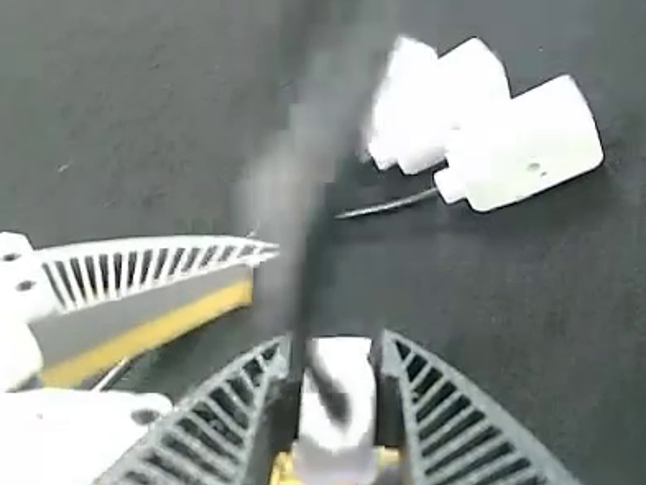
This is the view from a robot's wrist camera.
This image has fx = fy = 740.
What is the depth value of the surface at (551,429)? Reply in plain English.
The surface at (551,429) is at a depth of 8.3in.
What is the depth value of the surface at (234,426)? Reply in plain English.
The surface at (234,426) is at a depth of 4.1in.
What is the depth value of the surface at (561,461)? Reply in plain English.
The surface at (561,461) is at a depth of 8.1in.
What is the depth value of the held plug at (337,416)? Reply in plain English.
The held plug at (337,416) is at a depth of 4.8in.
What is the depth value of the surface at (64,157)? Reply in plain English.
The surface at (64,157) is at a depth of 13.5in.
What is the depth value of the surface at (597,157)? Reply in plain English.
The surface at (597,157) is at a depth of 8.9in.
